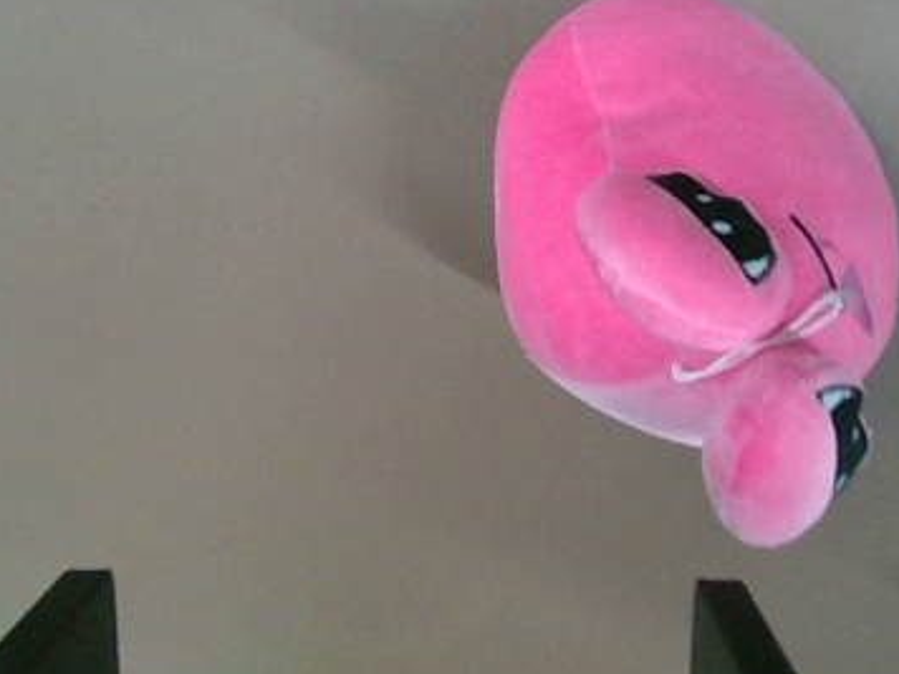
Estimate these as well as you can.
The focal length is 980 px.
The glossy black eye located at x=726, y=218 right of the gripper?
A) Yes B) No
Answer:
A
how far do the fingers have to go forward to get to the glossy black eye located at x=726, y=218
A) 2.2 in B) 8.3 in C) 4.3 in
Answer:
C
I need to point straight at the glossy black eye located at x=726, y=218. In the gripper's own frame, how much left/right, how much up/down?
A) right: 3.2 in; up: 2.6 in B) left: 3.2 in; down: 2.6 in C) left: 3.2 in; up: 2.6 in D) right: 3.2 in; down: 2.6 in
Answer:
A
